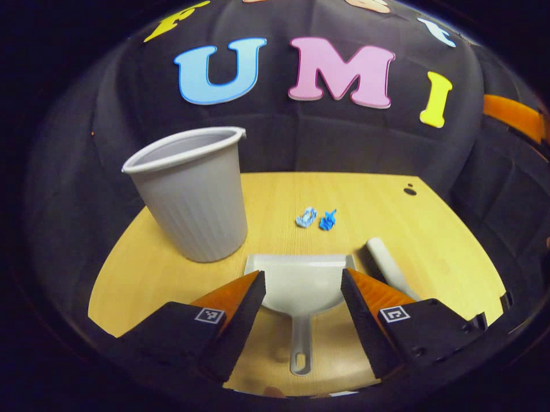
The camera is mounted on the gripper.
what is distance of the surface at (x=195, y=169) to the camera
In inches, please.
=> 8.9
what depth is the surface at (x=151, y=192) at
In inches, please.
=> 8.8
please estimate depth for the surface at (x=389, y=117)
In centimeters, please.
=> 47.5
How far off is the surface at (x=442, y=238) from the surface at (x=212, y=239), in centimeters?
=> 58.4
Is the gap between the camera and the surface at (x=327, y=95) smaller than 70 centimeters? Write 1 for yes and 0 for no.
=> 1
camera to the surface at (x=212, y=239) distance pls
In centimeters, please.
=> 32.4
